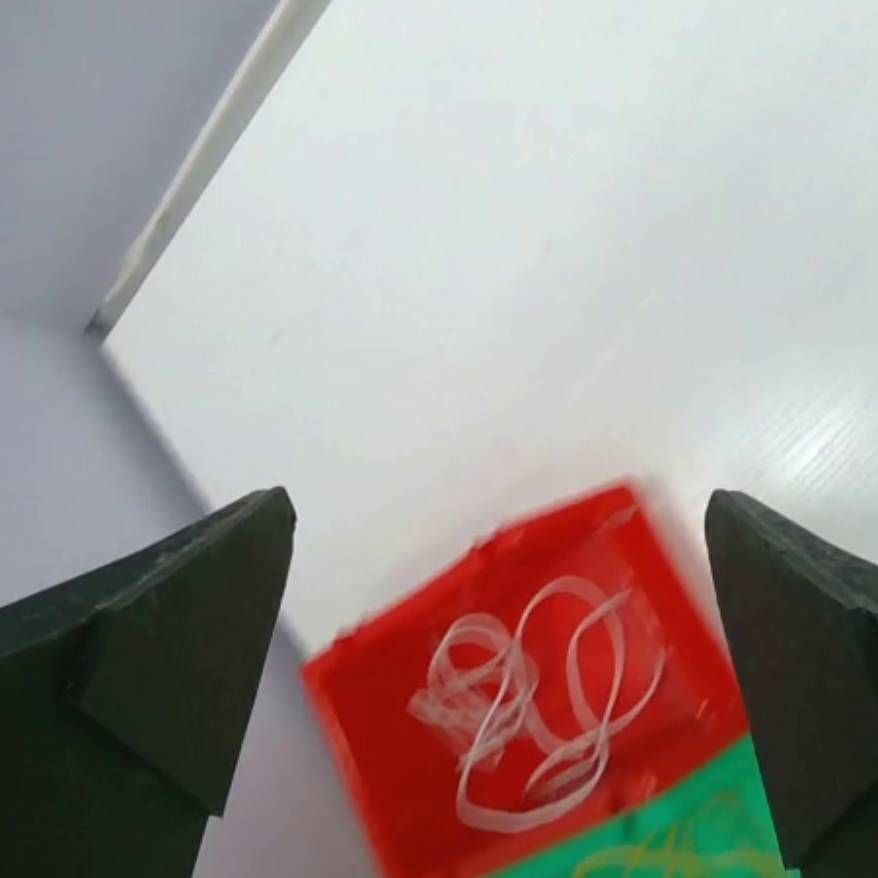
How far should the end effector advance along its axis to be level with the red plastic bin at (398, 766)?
2.0 cm.
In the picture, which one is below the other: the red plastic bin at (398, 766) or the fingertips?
The red plastic bin at (398, 766).
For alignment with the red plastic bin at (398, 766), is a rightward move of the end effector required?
No.
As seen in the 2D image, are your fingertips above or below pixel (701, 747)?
Above.
